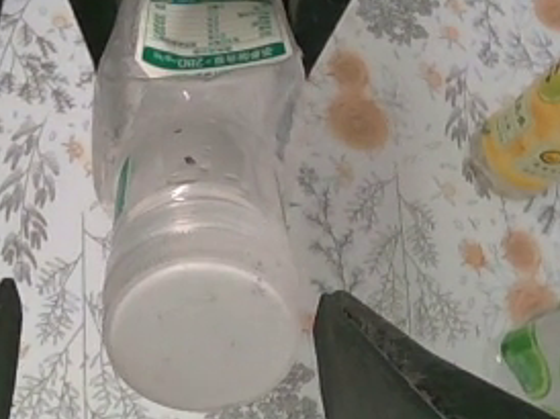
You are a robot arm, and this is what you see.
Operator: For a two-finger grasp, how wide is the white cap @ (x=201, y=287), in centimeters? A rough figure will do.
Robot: 4 centimeters
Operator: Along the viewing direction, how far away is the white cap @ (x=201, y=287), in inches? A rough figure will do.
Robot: 6 inches
